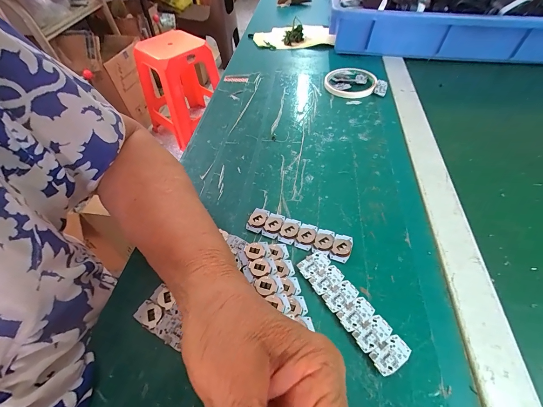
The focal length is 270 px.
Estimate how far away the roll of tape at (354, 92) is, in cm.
46.9
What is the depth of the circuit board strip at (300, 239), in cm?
28.0
